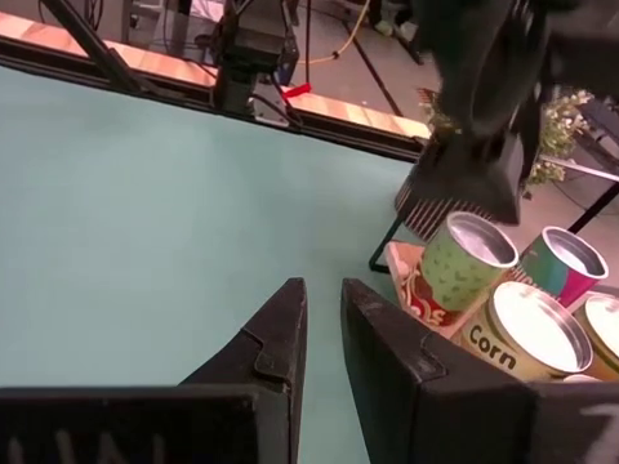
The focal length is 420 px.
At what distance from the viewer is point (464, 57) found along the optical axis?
0.237 meters

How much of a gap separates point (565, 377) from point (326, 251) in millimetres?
260

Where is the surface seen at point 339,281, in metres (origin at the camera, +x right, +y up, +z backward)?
(0.031, -0.051, -0.439)

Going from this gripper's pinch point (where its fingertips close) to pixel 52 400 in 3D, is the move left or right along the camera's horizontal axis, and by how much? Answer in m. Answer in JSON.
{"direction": "left", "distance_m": 0.028}

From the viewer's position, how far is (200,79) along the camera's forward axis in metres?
0.633

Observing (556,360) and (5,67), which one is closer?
(556,360)

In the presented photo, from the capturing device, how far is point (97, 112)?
0.501m

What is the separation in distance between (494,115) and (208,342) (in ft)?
0.850

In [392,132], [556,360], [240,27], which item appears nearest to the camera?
[556,360]

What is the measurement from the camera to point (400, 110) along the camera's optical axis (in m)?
2.842

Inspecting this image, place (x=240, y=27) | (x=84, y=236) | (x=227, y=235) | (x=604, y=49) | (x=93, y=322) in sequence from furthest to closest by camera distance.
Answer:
(x=240, y=27)
(x=227, y=235)
(x=84, y=236)
(x=93, y=322)
(x=604, y=49)

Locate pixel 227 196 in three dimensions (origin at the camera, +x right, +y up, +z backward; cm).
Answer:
(-9.3, 4.0, -47.4)

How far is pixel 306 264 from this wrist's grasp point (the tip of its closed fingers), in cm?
32.9

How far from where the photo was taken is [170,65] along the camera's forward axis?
64.3 centimetres

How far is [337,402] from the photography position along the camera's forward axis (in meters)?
0.337

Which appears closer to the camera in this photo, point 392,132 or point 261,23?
point 261,23

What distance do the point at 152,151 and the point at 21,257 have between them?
0.201 meters

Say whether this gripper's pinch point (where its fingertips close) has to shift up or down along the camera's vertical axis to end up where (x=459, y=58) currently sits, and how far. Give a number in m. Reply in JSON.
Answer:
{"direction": "up", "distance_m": 0.116}

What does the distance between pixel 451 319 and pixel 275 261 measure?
0.175m

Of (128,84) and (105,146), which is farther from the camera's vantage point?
(128,84)

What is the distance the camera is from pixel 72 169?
1.376ft

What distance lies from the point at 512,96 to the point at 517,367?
0.517 feet

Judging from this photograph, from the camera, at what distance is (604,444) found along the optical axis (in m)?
0.037

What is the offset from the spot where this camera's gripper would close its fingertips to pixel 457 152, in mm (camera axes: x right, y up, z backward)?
(74, 61, -120)

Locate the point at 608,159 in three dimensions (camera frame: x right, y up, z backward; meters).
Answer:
(2.202, 0.538, -3.168)

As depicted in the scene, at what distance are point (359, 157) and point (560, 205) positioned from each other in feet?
8.366

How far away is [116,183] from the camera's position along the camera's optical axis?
0.427m
